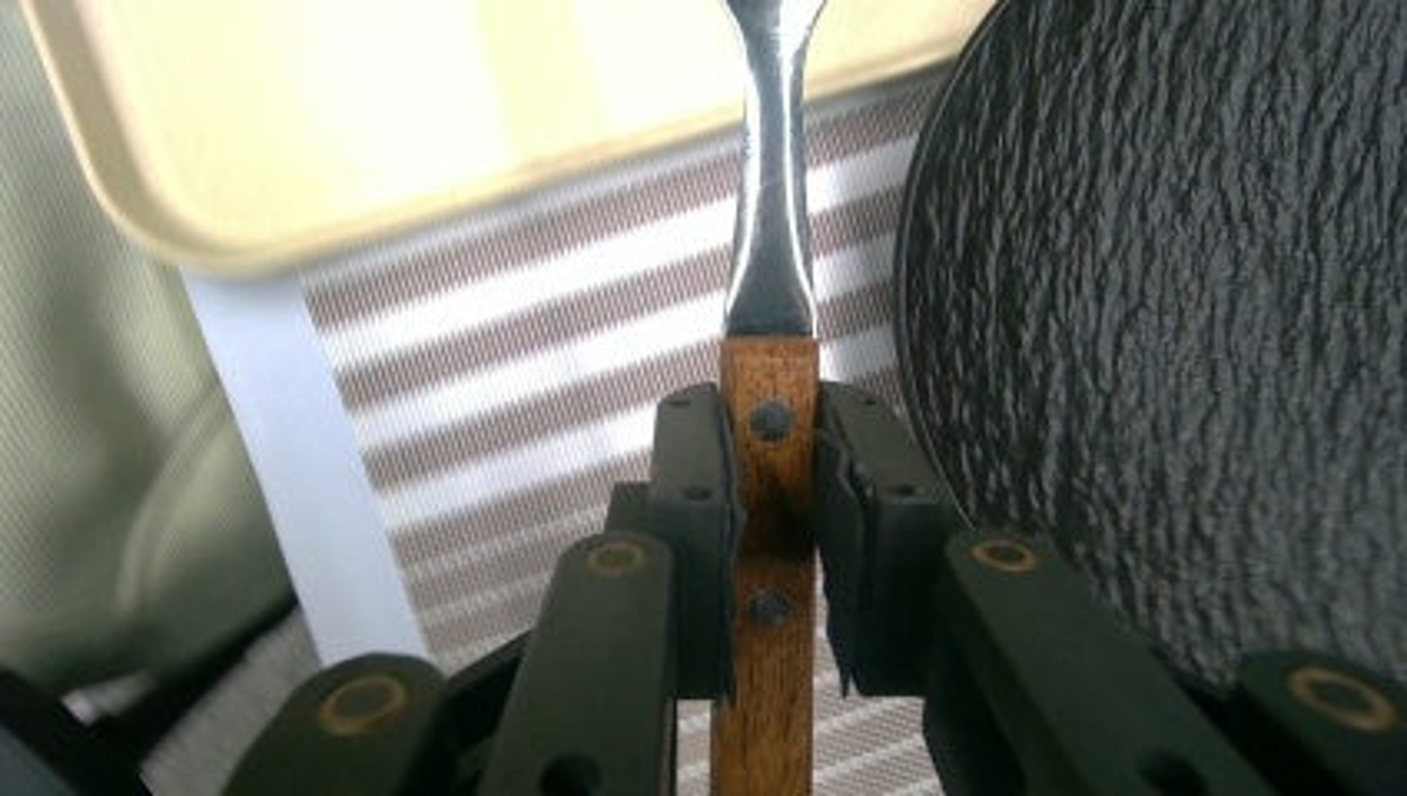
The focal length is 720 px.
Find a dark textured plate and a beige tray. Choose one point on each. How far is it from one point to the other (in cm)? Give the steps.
Dark textured plate: at (1196, 300), depth: about 18.9 cm
Beige tray: at (413, 114), depth: about 18.9 cm
Difference across the image: about 21.2 cm
Depth difference = 18.9 - 18.9 = 0.0 cm
Distance = sqrt(difference across the image^2 + depth difference^2) = sqrt(21.2^2 + 0.0^2) = 21.2 cm
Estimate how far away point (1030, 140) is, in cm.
17.9
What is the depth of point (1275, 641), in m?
0.19
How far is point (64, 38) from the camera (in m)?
0.18
